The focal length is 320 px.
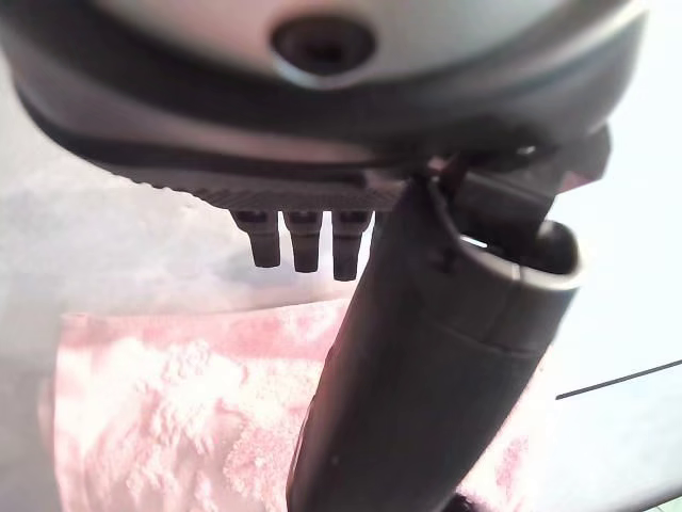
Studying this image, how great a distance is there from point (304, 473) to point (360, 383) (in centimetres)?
4.0

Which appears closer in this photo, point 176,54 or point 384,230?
point 176,54

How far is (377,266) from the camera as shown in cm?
6.3

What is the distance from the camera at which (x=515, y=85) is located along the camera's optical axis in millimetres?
44

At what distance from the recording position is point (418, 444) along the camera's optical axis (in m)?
0.064

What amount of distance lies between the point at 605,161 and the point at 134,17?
74 mm

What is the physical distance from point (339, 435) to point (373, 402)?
0.049ft

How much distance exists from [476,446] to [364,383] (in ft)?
0.081

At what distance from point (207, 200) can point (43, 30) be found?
4.6 centimetres

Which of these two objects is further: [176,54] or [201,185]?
[201,185]

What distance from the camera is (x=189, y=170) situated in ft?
0.204

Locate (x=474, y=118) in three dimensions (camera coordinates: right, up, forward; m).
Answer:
(0.019, 0.022, 0.047)

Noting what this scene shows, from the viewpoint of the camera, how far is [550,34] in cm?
3.9

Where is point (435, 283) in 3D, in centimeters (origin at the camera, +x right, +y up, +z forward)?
(1.6, -0.3, 5.3)

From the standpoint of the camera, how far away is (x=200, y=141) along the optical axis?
5.4 cm

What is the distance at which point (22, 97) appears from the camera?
0.063m

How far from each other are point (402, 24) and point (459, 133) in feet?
0.055

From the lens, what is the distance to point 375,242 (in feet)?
0.219

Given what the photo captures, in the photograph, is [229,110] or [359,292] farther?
[359,292]

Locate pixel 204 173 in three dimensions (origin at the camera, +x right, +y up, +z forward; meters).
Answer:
(-0.027, 0.018, 0.062)

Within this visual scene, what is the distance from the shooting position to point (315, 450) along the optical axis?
81 millimetres
